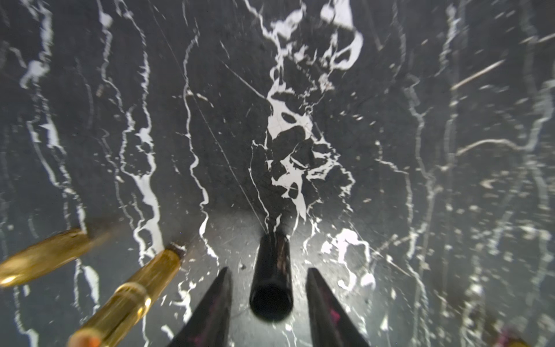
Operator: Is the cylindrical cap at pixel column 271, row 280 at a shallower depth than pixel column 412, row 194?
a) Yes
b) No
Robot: a) Yes
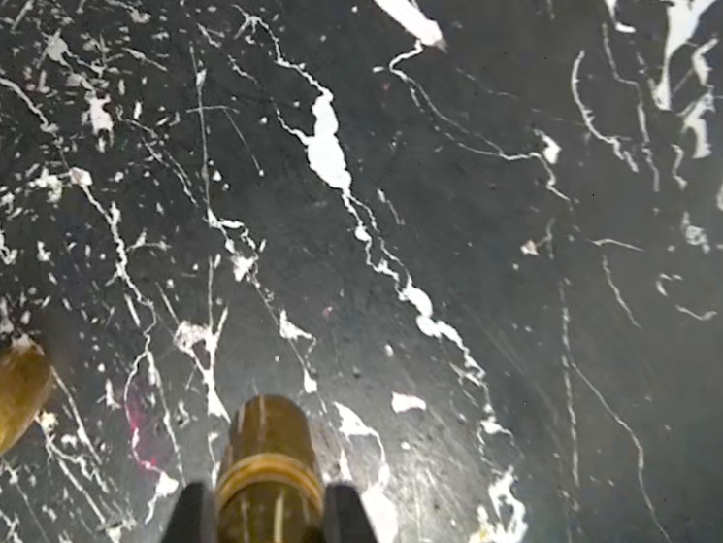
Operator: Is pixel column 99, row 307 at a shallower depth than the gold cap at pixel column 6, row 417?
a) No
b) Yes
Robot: a) No
